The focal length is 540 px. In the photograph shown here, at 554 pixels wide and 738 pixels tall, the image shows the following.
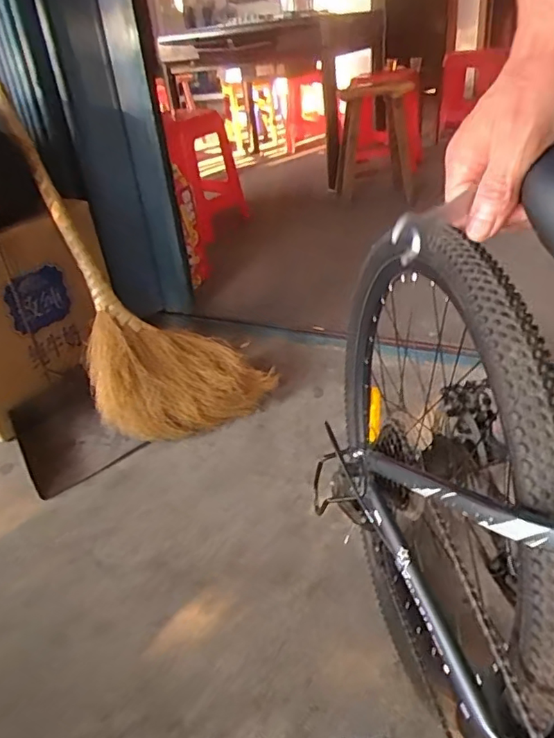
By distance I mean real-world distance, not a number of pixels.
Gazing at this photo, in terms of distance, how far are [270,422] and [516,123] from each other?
3.303 ft

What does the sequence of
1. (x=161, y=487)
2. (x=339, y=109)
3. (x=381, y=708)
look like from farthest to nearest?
(x=339, y=109) > (x=161, y=487) > (x=381, y=708)

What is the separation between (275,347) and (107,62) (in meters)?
0.852

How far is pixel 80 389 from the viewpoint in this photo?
136.7 centimetres

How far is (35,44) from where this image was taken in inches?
51.78

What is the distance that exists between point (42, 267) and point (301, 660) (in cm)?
99.4

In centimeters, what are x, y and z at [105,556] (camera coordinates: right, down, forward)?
(-31.3, 34.0, 99.0)

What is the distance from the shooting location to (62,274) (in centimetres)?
130.3

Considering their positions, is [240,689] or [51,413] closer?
[240,689]

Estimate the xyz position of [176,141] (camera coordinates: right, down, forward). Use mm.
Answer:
(-369, -837, 1942)

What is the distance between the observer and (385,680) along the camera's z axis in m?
0.754

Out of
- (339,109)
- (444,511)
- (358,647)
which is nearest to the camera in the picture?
(444,511)

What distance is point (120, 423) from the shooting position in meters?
1.188

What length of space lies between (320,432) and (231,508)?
268 millimetres

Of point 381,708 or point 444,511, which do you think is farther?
point 381,708

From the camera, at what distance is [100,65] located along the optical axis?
1.336m

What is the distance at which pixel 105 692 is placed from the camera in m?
0.787

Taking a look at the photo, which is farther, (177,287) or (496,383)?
(177,287)

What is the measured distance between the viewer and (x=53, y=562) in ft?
3.234

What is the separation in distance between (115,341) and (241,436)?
35.8 centimetres

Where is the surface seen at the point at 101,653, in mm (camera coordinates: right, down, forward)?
(-269, 436, 840)

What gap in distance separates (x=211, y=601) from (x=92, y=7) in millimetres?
1382

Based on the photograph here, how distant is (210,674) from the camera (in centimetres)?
78.9
